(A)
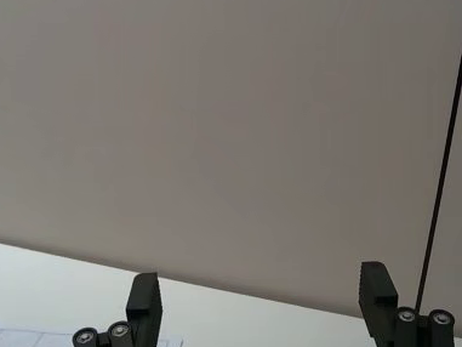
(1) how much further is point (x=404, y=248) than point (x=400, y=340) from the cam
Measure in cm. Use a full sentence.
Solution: Along the depth axis, point (x=404, y=248) lies beyond point (x=400, y=340) by 26.9 cm.
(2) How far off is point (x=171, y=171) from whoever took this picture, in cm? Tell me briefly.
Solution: Point (x=171, y=171) sits 46.1 cm from the camera.
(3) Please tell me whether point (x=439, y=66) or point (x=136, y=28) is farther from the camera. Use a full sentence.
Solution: Between point (x=136, y=28) and point (x=439, y=66), the one that lies farther from the camera is point (x=136, y=28).
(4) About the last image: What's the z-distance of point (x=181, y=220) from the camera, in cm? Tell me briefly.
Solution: The camera depth at point (x=181, y=220) is 47.8 cm.
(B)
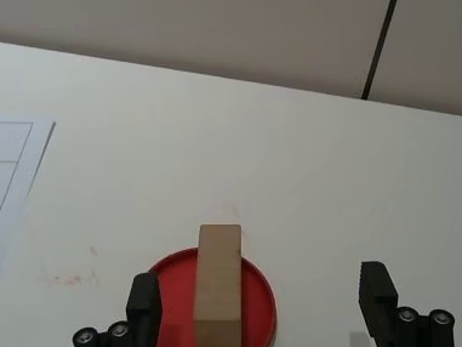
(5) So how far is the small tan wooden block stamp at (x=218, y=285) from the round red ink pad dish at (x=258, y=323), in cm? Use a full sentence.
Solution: Measured point to point, the small tan wooden block stamp at (x=218, y=285) and the round red ink pad dish at (x=258, y=323) are 3.2 cm apart.
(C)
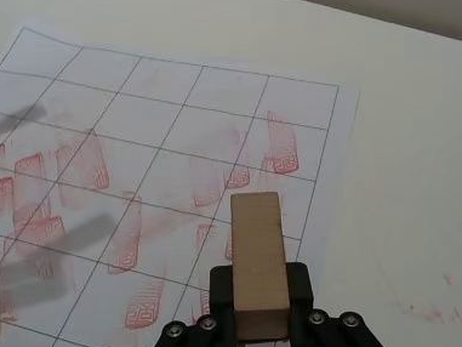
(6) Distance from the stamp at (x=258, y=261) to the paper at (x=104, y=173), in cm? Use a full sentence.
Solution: A straight line from the paper at (x=104, y=173) to the stamp at (x=258, y=261) would be 9.1 cm long.
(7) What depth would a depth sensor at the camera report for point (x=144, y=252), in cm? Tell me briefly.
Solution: The camera sees point (x=144, y=252) at a depth of 20.1 cm.
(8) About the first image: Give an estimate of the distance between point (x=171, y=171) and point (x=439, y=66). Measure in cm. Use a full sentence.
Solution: Taking depth into account, point (x=171, y=171) and point (x=439, y=66) are 25.3 cm apart.
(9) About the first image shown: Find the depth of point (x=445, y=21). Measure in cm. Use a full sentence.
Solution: Seen from the camera, point (x=445, y=21) lies at a depth of 32.9 cm.
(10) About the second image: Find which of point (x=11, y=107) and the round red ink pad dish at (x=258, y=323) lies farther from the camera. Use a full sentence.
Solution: From the camera's viewpoint, the farther of point (x=11, y=107) and the round red ink pad dish at (x=258, y=323) is point (x=11, y=107).
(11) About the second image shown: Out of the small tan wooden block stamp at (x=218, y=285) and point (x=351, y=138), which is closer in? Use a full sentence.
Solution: Between point (x=351, y=138) and the small tan wooden block stamp at (x=218, y=285), the nearer to the camera turns out to be the small tan wooden block stamp at (x=218, y=285).
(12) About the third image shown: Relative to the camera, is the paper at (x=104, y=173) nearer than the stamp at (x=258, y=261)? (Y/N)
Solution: N
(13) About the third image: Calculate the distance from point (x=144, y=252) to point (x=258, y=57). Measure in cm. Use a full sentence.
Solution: The actual distance between point (x=144, y=252) and point (x=258, y=57) is close to 11.4 cm.
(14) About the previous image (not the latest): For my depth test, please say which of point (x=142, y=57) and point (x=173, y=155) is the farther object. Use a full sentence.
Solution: Of point (x=142, y=57) and point (x=173, y=155), the one with the larger depth is point (x=142, y=57).
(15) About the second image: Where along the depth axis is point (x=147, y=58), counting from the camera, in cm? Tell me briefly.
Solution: Point (x=147, y=58) lies at roughly 35.5 cm from the camera.
